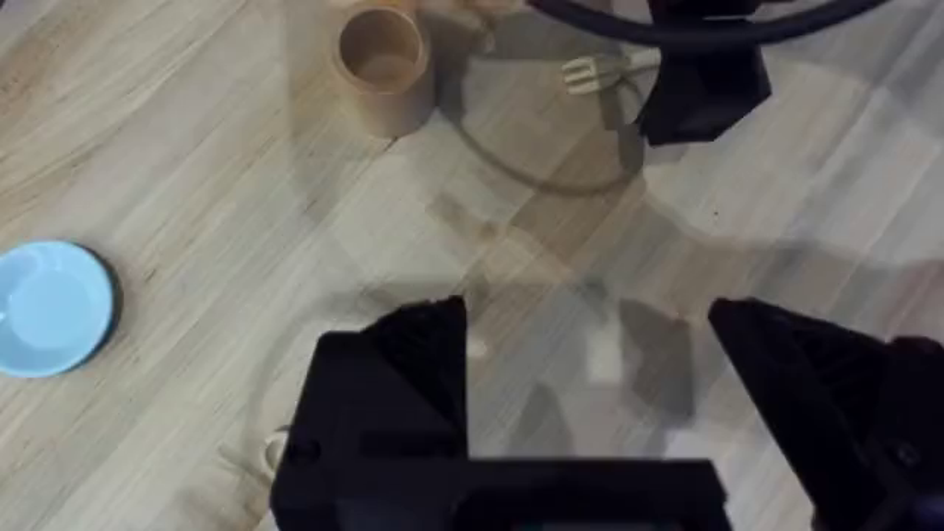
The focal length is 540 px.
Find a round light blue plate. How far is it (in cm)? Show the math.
Pixel: (52, 307)
Edges: (60, 241), (60, 373)
Size in the image = 373 - 241 = 132 px
Real size ≈ 7.7 cm
Depth = focal length · real size / size in the image = 540 · 7.7 / 132 = 31.5 cm
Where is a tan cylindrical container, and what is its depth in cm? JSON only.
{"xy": [382, 64], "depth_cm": 33.6}
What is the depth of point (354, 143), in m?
0.344
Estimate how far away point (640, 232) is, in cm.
34.2
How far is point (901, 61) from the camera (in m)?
0.371
